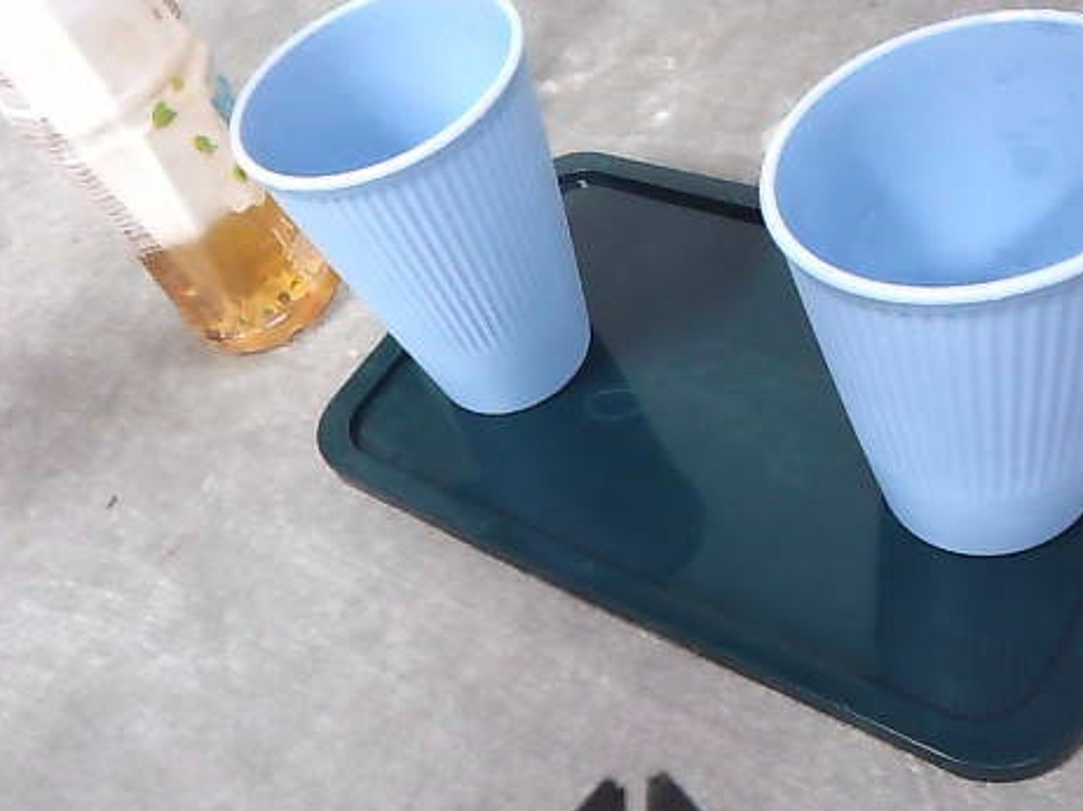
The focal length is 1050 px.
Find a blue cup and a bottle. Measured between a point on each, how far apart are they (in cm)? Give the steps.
Blue cup: at (390, 127), depth ≈ 32.1 cm
Bottle: at (109, 83), depth ≈ 31.6 cm
Difference in the image plane ≈ 8.4 cm
Depth difference = 32.1 - 31.6 = 0.5 cm
Distance = √(difference in the image plane² + depth difference²) = √(8.4² + 0.5²) = 8.4 cm
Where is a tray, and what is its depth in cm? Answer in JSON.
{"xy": [692, 491], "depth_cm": 31.6}
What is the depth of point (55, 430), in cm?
42.6
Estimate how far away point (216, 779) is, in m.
0.314
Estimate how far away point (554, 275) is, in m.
0.319
